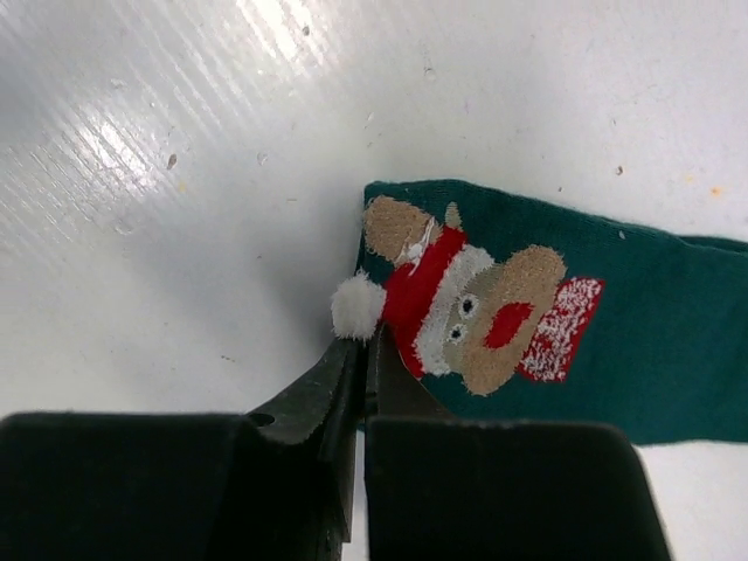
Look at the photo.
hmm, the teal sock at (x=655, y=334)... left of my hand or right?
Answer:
Looks like right.
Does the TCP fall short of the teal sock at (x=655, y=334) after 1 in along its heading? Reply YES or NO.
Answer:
NO
